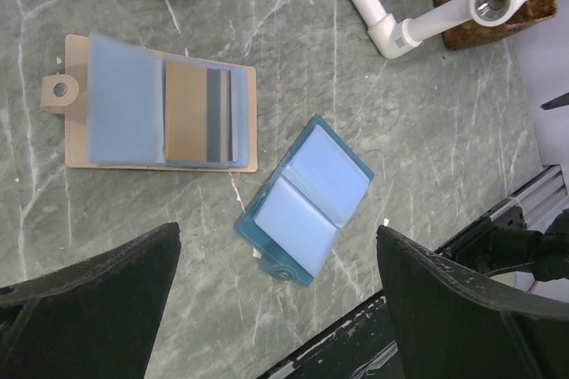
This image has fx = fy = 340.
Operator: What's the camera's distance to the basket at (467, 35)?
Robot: around 47.6 centimeters
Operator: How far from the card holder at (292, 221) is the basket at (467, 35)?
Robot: around 37.6 centimeters
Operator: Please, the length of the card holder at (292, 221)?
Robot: around 16.4 centimeters
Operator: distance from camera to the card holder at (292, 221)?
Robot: around 34.1 centimeters
